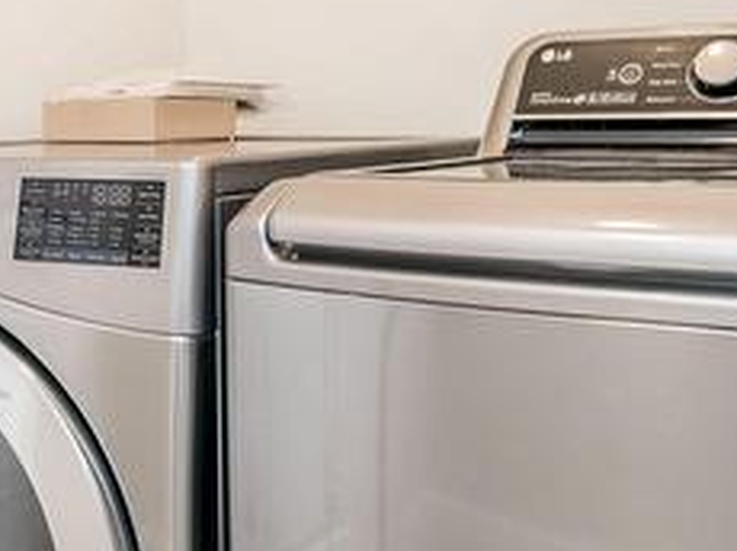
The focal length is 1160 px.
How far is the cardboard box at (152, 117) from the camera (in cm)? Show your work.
Edges: (43, 119), (237, 119)
True size ≈ 22.6 cm
Apparent size = 237 - 43 = 194 px
Distance from the camera = focal length · true size / apparent size = 1160 · 22.6 / 194 = 135.1 cm
